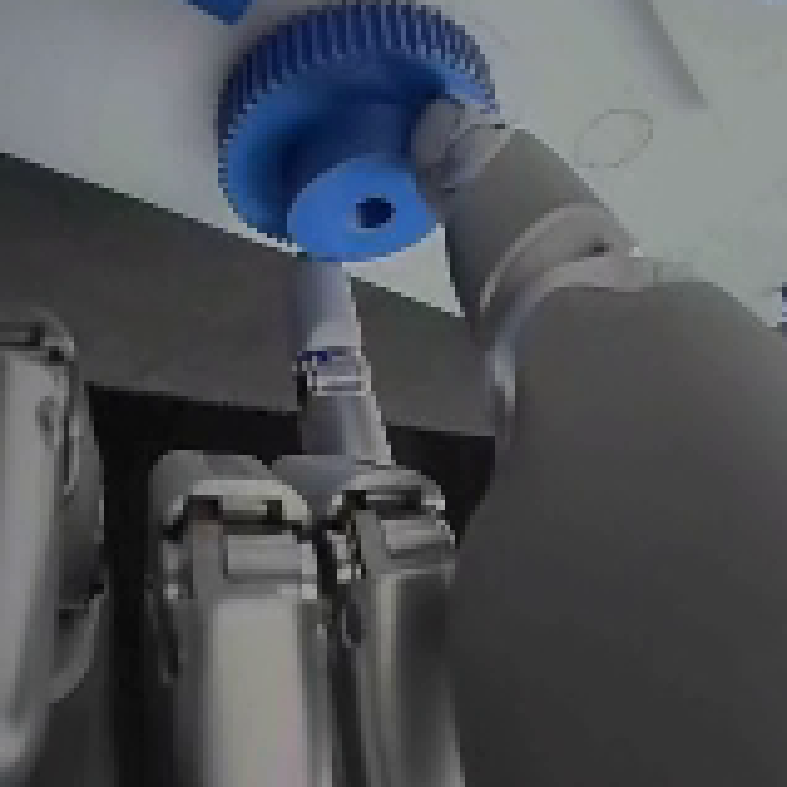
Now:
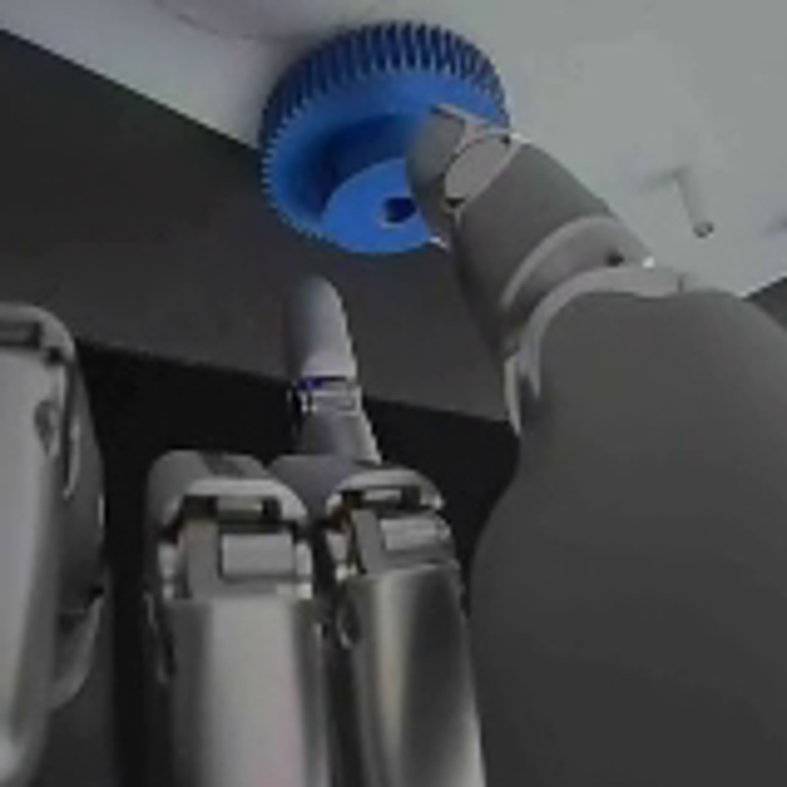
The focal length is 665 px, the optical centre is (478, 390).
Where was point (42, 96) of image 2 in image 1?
[179, 240]
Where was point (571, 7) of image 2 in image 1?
[599, 176]
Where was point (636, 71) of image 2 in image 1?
[648, 208]
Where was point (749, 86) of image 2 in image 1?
[740, 208]
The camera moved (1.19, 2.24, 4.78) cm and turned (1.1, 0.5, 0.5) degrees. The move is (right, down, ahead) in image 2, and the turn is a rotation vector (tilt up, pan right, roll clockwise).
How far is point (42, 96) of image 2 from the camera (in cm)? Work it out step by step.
In image 1: (179, 240)
Lens distortion: too large to triangulate
Estimated depth ≈ 12.1 cm
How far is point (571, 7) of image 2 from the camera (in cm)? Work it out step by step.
In image 1: (599, 176)
Lens distortion: too large to triangulate
Estimated depth ≈ 13.8 cm
